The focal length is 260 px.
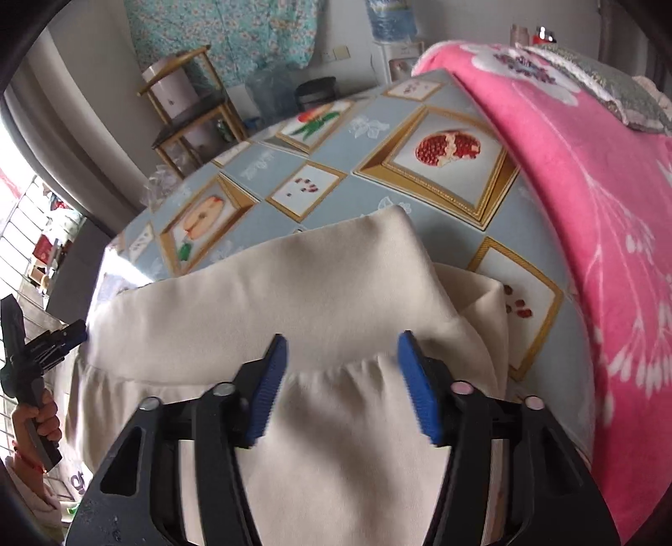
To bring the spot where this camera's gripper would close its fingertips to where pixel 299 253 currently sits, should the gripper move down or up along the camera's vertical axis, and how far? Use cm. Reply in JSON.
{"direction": "up", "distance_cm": 5.0}

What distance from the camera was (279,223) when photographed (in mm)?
243

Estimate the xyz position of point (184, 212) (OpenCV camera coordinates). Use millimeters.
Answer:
(-227, -90, 312)

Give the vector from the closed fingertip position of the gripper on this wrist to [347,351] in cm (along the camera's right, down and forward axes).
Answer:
(0.1, 0.3, 0.1)

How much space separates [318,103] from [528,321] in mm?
1412

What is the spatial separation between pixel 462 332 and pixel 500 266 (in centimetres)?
6.4

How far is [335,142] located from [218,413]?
11.49 inches

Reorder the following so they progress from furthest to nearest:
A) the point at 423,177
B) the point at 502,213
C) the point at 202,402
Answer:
the point at 423,177
the point at 502,213
the point at 202,402

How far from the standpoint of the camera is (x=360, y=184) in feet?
0.752

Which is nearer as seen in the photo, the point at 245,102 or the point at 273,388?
the point at 273,388

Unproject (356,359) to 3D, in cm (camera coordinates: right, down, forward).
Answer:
(0.7, 4.3, 12.8)

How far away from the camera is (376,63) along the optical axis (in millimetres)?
1174

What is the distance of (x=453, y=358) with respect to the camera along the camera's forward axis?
4.29 inches

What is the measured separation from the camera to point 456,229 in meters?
0.169

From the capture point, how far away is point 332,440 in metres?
0.109

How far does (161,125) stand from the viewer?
1.148m

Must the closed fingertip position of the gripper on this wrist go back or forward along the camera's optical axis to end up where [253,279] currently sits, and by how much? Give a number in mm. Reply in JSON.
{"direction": "forward", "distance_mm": 27}

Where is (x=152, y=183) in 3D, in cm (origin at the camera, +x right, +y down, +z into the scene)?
(-109.9, -53.2, 111.6)

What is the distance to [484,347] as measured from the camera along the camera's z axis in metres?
0.109

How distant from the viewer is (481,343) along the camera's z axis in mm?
109

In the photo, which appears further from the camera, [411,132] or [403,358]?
[411,132]

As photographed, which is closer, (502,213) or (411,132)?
(502,213)

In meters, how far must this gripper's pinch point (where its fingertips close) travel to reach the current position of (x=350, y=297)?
0.028

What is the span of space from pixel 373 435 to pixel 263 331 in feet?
0.276

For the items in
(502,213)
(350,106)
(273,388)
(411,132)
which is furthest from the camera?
(350,106)

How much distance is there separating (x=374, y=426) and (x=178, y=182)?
5.126ft
